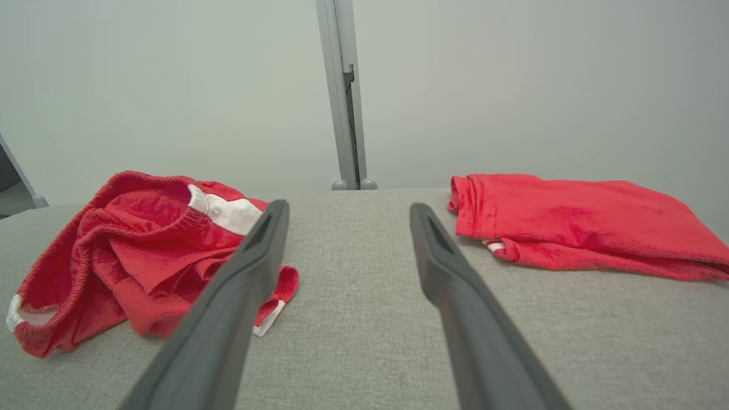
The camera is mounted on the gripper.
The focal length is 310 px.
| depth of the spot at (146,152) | 75.9 cm |
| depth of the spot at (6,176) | 158.6 cm |
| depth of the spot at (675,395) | 17.5 cm |
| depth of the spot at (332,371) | 20.2 cm |
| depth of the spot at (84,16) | 60.1 cm |
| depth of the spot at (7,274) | 31.9 cm |
